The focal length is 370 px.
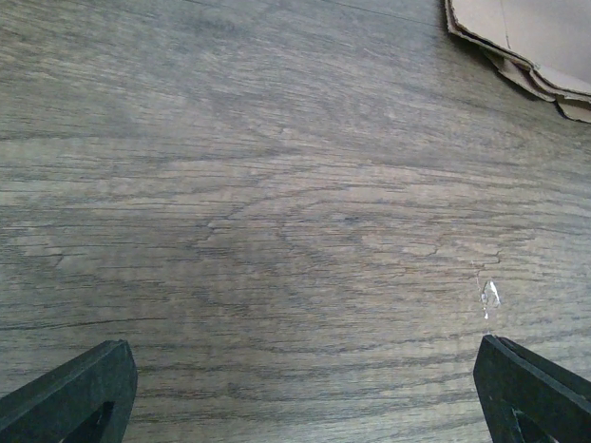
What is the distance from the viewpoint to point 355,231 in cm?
19.8

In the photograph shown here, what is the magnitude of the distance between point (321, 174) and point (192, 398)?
126 mm

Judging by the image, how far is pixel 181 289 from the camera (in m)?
0.160

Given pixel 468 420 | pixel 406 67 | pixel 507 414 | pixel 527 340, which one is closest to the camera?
pixel 507 414

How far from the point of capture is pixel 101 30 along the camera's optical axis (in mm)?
201

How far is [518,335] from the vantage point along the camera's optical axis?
202 millimetres

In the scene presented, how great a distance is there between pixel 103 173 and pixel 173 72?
0.071 metres

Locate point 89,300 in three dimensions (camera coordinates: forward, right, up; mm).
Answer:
(148, -82, -32)

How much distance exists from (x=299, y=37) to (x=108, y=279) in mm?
189

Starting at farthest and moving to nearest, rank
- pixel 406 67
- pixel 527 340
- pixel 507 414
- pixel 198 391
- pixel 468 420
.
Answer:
pixel 406 67, pixel 527 340, pixel 468 420, pixel 198 391, pixel 507 414

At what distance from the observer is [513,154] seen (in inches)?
10.37

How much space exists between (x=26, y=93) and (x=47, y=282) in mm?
93

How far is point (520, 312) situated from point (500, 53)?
7.87 inches

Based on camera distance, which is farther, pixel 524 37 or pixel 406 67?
pixel 524 37

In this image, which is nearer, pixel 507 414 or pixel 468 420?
pixel 507 414

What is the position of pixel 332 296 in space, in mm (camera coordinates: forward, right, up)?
(179, 18, -36)

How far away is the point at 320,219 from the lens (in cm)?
19.5

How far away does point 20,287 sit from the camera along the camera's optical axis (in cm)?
14.3

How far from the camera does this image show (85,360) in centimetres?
7.9

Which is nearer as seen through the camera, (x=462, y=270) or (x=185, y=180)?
(x=185, y=180)

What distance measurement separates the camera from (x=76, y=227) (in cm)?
15.8

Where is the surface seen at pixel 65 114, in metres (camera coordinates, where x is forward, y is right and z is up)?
(0.176, -0.108, 0.050)

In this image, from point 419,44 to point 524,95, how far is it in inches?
3.87
